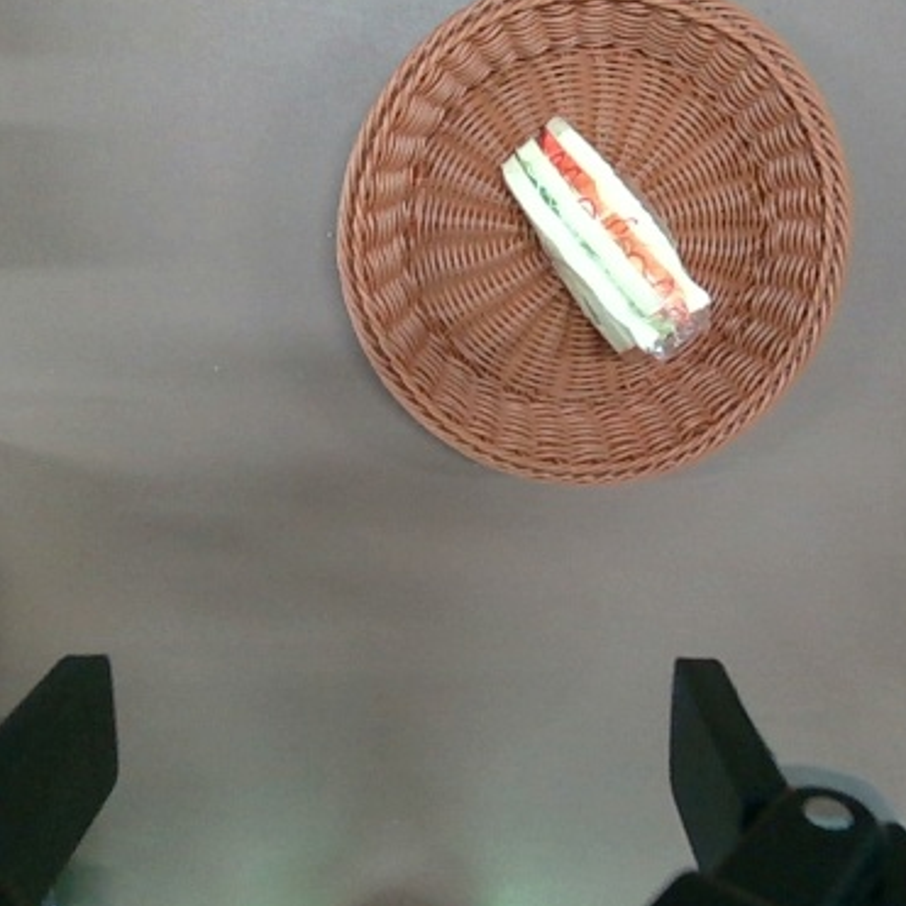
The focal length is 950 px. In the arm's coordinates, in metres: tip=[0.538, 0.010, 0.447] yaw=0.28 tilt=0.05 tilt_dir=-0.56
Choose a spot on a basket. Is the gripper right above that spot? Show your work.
Basket: at (418, 311)
Going straight down, the gripper lands at: (425, 315)
Offset right in the picture ~ -0.005 m
Offset up in the picture ~ 0.002 m
Picture right, in the arm's axes = (cos(yaw), sin(yaw)) = (cos(0.28), sin(0.28)) = (0.961, 0.276)
Picture up, in the arm's axes = (-sin(yaw), cos(yaw)) = (-0.276, 0.961)
Move = offset right * picture right + offset up * picture up = -0.005 * (0.961, 0.276) + 0.002 * (-0.276, 0.961) = (-0.005, 0.001) m
Target = tip + move = (0.538, 0.010) + (-0.005, 0.001) = (0.533, 0.011) m
Distance to move = sqrt((-0.005)**2 + 0.001**2) = 0.005 m
Lined up (within 0.02 m)? 0.005 < 0.02, so yes
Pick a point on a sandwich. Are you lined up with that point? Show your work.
Sandwich: at (604, 235)
Going straight down, the gripper lands at: (425, 315)
Offset right in the picture ~ 0.096 m
Offset up in the picture ~ 0.052 m
Picture right, in the arm's axes = (cos(yaw), sin(yaw)) = (cos(0.28), sin(0.28)) = (0.961, 0.276)
Picture up, in the arm's axes = (-sin(yaw), cos(yaw)) = (-0.276, 0.961)
Move = offset right * picture right + offset up * picture up = 0.096 * (0.961, 0.276) + 0.052 * (-0.276, 0.961) = (0.078, 0.076) m
Target = tip + move = (0.538, 0.010) + (0.078, 0.076) = (0.616, 0.086) m
Distance to move = sqrt(0.078**2 + 0.076**2) = 0.109 m
Lined up (within 0.02 m)? 0.109 >= 0.02, so no
